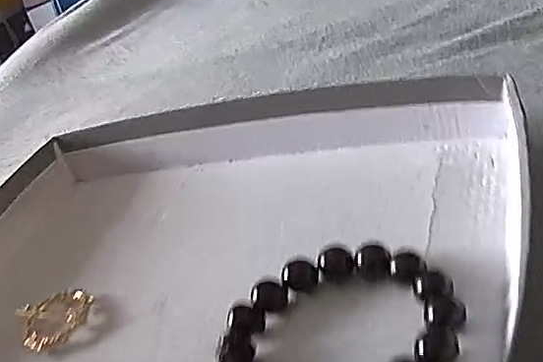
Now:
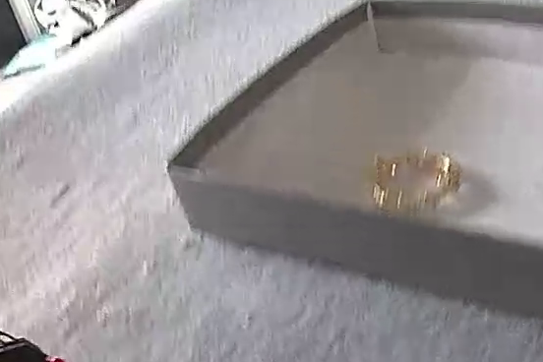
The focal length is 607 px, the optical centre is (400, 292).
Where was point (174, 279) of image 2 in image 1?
out of view
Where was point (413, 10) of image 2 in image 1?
[95, 138]
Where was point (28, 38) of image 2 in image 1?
out of view
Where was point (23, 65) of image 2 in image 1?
out of view
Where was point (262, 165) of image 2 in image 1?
out of view
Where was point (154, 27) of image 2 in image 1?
out of view
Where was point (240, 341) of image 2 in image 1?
out of view
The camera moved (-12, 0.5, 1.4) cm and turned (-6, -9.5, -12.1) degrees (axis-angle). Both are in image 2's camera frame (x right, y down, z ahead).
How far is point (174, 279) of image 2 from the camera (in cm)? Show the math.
In image 1: out of view, so can't triangulate
Depth ≈ 24.5 cm
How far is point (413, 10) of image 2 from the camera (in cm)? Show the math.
In image 1: (95, 138)
Lens distortion: too large to triangulate
Depth ≈ 33.8 cm
